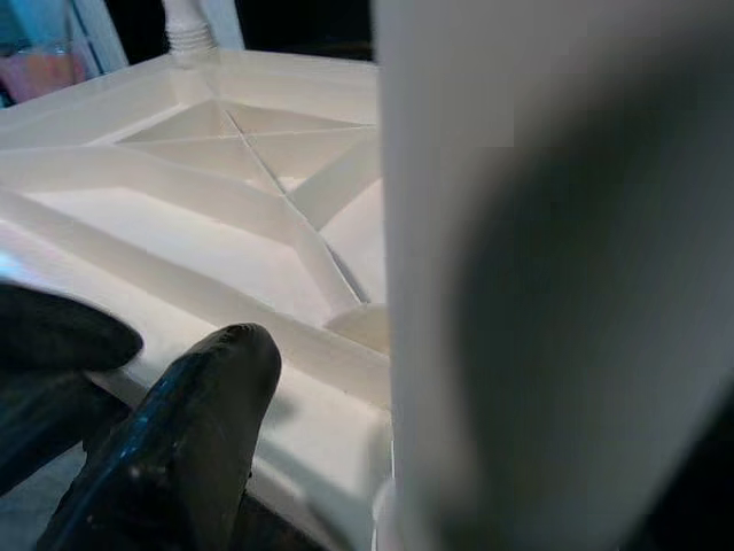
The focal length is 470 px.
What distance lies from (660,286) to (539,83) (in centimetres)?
3.3

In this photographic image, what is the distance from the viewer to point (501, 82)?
0.233 feet

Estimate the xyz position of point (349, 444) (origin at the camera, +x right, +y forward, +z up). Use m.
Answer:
(-0.005, 0.130, -0.049)

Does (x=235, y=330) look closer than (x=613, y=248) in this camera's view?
No

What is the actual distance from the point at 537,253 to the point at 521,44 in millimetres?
32

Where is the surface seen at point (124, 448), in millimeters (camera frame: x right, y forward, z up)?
(-32, 60, -23)

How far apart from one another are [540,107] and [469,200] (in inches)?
0.65

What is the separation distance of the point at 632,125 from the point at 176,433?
0.236 feet

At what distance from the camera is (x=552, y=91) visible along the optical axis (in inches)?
2.59

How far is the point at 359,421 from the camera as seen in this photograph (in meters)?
0.138

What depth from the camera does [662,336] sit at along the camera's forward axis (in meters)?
0.066

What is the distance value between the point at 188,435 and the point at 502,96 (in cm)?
6.6

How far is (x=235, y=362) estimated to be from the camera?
0.259 ft

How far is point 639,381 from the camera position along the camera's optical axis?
0.068 m

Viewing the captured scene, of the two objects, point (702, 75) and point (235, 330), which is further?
point (235, 330)

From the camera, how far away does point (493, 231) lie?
0.228 ft

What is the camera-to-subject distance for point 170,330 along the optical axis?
0.185m

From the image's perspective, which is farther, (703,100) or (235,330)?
(235,330)

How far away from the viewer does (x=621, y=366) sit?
0.067 meters

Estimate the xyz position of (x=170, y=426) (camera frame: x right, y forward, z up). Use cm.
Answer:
(-2.6, 6.1, -2.1)
